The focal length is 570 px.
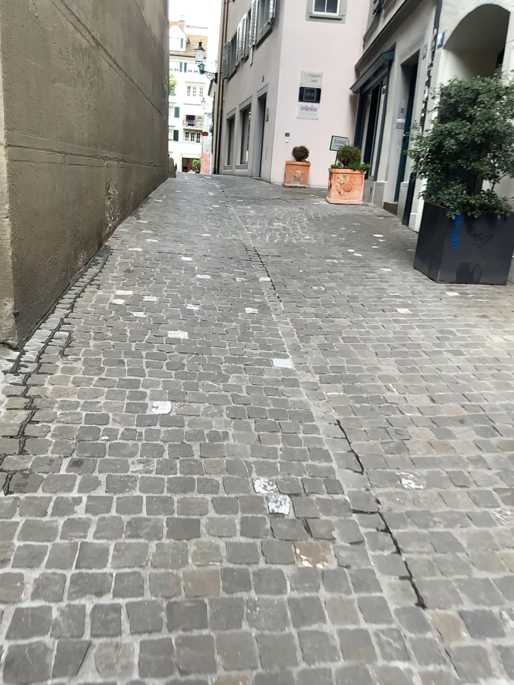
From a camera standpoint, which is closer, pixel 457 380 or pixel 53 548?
pixel 53 548

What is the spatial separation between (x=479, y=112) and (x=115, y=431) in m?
3.59

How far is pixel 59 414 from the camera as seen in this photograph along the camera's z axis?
2307 millimetres

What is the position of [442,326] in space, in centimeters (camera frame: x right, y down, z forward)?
(121, -6, 371)

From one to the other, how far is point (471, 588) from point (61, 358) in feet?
6.69

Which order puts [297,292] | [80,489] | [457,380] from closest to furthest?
[80,489]
[457,380]
[297,292]

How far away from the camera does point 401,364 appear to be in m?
3.15

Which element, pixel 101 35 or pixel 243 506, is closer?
pixel 243 506

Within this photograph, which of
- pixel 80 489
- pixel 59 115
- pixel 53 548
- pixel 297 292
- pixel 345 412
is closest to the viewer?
pixel 53 548

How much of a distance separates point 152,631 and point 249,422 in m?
1.11

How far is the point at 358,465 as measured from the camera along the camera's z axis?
2.25 meters

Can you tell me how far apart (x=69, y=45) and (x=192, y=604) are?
3.59m

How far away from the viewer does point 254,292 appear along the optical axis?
4.25m

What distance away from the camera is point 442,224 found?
4781 millimetres

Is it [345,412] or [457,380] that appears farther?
[457,380]

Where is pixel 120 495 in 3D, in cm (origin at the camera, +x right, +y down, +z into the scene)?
(-45, 54, 190)

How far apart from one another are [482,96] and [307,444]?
3.26 metres

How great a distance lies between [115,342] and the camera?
10.0ft

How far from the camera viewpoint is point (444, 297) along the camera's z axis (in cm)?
434

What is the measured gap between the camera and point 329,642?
1479 millimetres

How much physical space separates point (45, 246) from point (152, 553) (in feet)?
6.66

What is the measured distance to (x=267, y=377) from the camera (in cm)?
290

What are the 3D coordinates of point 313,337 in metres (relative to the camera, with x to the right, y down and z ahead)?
(0.35, 0.01, 3.47)
